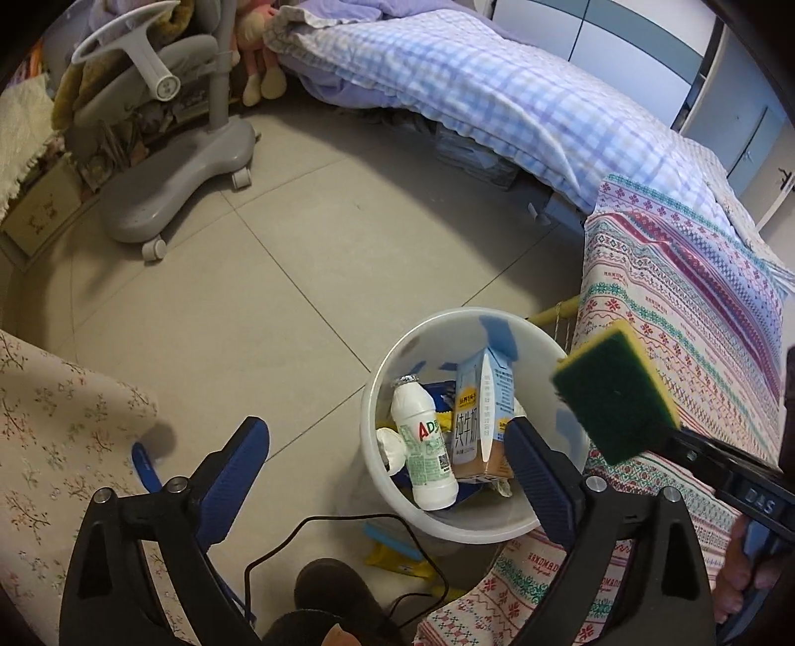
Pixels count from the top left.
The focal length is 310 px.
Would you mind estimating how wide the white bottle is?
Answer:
3 cm.
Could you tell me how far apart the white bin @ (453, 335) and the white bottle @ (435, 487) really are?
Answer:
13 cm.
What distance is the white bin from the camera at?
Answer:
26 cm.
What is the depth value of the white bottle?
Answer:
22 cm.
